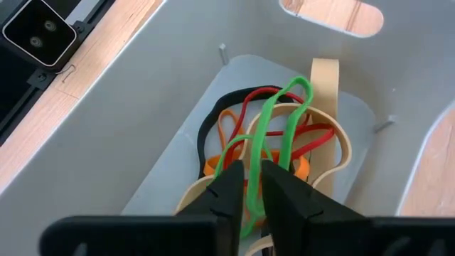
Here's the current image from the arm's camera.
Prompt: Which way and how far, on each of its three axes, should the hand travel to reach the bin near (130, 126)? (Unit: mm) Digits only. Count left and down and forward as positive.
Response: [68, -9, 31]

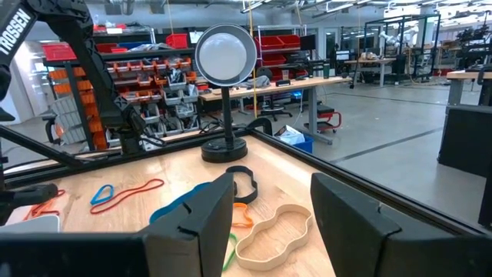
Prompt: Which way and how far, on each of its three axes, should the hand travel to reach the desk lamp near (226, 48)? (Unit: mm) Digits only. Count left and down and forward as positive.
Response: [52, -50, 427]

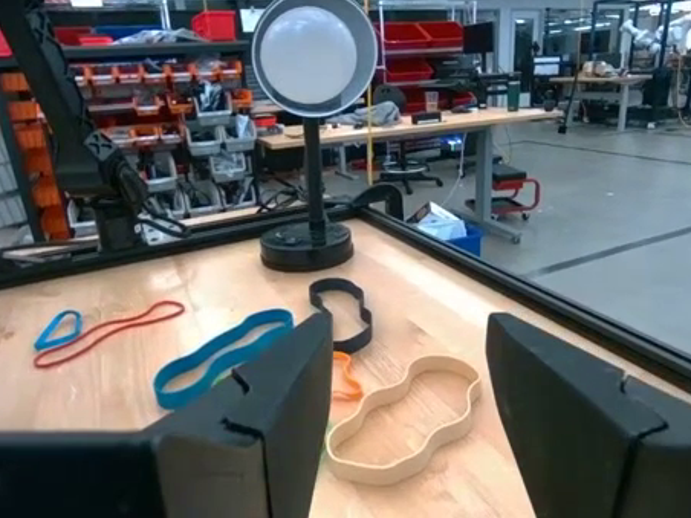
Prompt: Which way and how far, on each of its three axes, should the hand travel to reach the desk lamp near (315, 45)? (Unit: mm) Digits only. Count left and down and forward as positive.
Response: [54, -69, 422]

